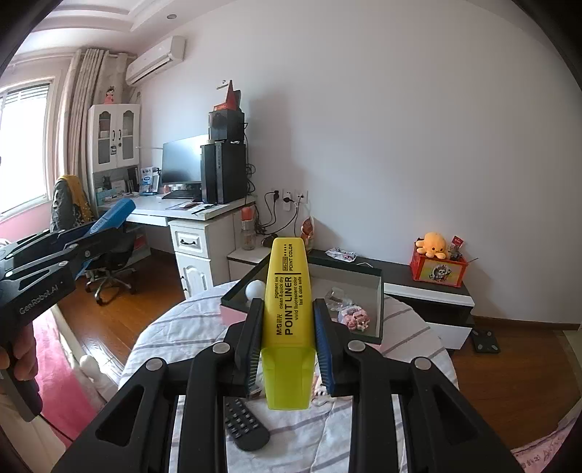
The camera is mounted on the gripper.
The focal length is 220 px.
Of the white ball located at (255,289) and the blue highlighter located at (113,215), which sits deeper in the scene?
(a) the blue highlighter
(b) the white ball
b
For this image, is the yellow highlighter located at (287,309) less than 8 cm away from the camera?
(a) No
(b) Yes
a
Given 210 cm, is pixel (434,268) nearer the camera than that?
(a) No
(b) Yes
b
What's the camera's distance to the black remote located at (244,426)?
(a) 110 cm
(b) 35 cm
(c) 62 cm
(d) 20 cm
d
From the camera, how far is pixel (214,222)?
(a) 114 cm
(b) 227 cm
a
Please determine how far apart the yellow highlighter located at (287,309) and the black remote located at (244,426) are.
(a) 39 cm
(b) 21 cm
b
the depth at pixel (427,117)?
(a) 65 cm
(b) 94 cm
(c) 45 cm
b
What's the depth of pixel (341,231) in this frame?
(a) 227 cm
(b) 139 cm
b
